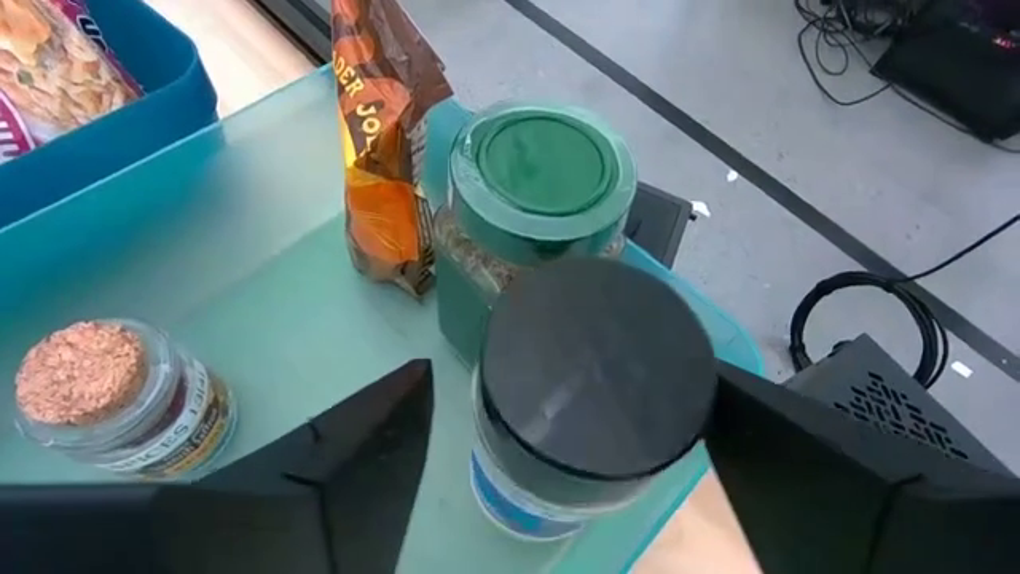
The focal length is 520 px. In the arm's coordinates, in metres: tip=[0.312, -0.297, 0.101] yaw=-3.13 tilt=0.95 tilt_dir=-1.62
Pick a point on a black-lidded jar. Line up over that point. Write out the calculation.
Black-lidded jar: pixel (593, 383)
Going straight down, the gripper lands at: (563, 379)
Offset right in the image ≈ 0.000 m
Offset up in the image ≈ -0.011 m
Image right, in the arm's axes = (cos(yaw), sin(yaw)) = (cos(-3.13), sin(-3.13)) = (-1.000, -0.012)
Image up, in the arm's axes = (-sin(yaw), cos(yaw)) = (0.012, -1.000)
Move = offset right * image right + offset up * image up = 0.000 * (-1.000, -0.012) + (-0.011) * (0.012, -1.000) = (0.000, 0.011) m
Goal = tip + move = (0.312, -0.297) + (0.000, 0.011) = (0.312, -0.286) m
Distance to move = sqrt(0.000^2 + 0.011^2) = 0.011 m
Lined up before moving (within 0.02 m)? 0.011 < 0.02, so yes
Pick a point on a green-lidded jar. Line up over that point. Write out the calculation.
Green-lidded jar: pixel (539, 180)
Going straight down, the gripper lands at: (563, 379)
Offset right in the image ≈ -0.007 m
Offset up in the image ≈ 0.040 m
Image right, in the arm's axes = (cos(yaw), sin(yaw)) = (cos(-3.13), sin(-3.13)) = (-1.000, -0.012)
Image up, in the arm's axes = (-sin(yaw), cos(yaw)) = (0.012, -1.000)
Move = offset right * image right + offset up * image up = -0.007 * (-1.000, -0.012) + 0.040 * (0.012, -1.000) = (0.007, -0.040) m
Goal = tip + move = (0.312, -0.297) + (0.007, -0.040) = (0.319, -0.337) m
Distance to move = sqrt(0.007^2 + (-0.040)^2) = 0.041 m
Lined up before moving (within 0.02 m)? 0.041 >= 0.02, so no
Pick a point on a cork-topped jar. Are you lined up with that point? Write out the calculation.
Cork-topped jar: pixel (118, 388)
Going straight down, the gripper lands at: (563, 379)
Offset right in the image ≈ -0.110 m
Offset up in the image ≈ 0.007 m
Image right, in the arm's axes = (cos(yaw), sin(yaw)) = (cos(-3.13), sin(-3.13)) = (-1.000, -0.012)
Image up, in the arm's axes = (-sin(yaw), cos(yaw)) = (0.012, -1.000)
Move = offset right * image right + offset up * image up = -0.110 * (-1.000, -0.012) + 0.007 * (0.012, -1.000) = (0.110, -0.006) m
Goal = tip + move = (0.312, -0.297) + (0.110, -0.006) = (0.422, -0.303) m
Distance to move = sqrt(0.110^2 + (-0.006)^2) = 0.110 m
Lined up (within 0.02 m)? 0.110 >= 0.02, so no
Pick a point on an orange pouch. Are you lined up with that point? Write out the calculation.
Orange pouch: pixel (383, 152)
Going straight down, the gripper lands at: (563, 379)
Offset right in the image ≈ -0.046 m
Offset up in the image ≈ 0.061 m
Image right, in the arm's axes = (cos(yaw), sin(yaw)) = (cos(-3.13), sin(-3.13)) = (-1.000, -0.012)
Image up, in the arm's axes = (-sin(yaw), cos(yaw)) = (0.012, -1.000)
Move = offset right * image right + offset up * image up = -0.046 * (-1.000, -0.012) + 0.061 * (0.012, -1.000) = (0.047, -0.060) m
Goal = tip + move = (0.312, -0.297) + (0.047, -0.060) = (0.359, -0.357) m
Distance to move = sqrt(0.047^2 + (-0.060)^2) = 0.076 m
Lined up (within 0.02 m)? 0.076 >= 0.02, so no
